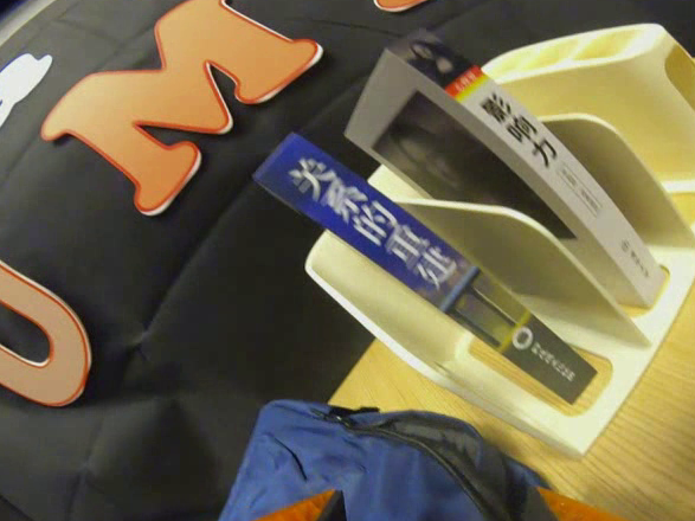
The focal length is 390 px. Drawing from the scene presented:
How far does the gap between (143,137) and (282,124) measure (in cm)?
21.2

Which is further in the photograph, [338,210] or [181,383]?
[181,383]

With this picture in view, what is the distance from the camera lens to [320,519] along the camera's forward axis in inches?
4.02

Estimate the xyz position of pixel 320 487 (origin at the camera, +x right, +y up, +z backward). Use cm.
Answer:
(-3.3, -21.3, -26.7)

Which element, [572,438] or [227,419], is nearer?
[572,438]

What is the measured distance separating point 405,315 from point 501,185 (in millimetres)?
172

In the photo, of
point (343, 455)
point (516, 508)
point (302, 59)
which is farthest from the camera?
point (302, 59)

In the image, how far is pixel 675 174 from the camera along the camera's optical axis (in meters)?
0.223

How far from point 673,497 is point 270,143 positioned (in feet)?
2.002

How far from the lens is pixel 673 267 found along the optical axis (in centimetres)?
18.8

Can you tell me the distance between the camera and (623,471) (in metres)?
0.134

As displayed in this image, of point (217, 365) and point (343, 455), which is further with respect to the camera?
point (217, 365)

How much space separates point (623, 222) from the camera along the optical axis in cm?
18.2

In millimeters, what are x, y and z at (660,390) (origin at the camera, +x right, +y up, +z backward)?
(177, -79, -150)

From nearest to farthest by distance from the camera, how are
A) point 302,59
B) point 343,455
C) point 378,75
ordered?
point 378,75, point 343,455, point 302,59

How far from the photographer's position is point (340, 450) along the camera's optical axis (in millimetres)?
286

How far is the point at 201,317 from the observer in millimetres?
545

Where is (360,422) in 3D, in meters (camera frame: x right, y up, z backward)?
(0.007, -0.151, -0.288)

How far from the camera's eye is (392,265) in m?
0.177

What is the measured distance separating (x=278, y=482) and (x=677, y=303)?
0.386 m

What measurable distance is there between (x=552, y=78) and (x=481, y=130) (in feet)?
0.554

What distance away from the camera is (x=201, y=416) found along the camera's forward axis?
554 mm

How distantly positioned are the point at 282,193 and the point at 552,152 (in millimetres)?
140
